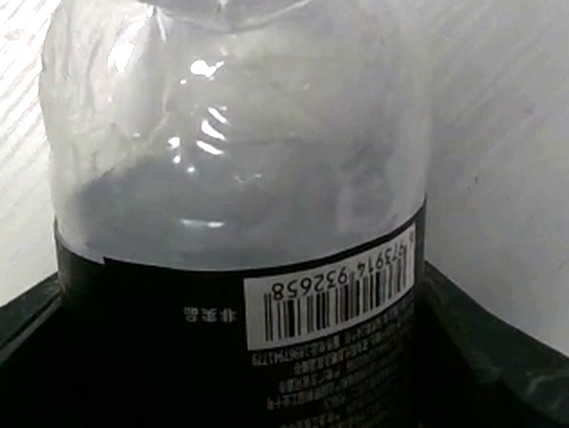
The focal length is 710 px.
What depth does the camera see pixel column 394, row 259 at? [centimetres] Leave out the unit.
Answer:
10.6
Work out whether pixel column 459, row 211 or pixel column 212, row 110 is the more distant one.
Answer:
pixel column 459, row 211
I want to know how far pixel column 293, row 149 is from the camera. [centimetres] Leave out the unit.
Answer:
9.7
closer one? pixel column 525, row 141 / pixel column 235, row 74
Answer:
pixel column 235, row 74
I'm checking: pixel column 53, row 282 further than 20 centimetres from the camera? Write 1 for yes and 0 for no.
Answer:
0
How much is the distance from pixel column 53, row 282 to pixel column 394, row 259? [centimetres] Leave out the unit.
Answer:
6.1
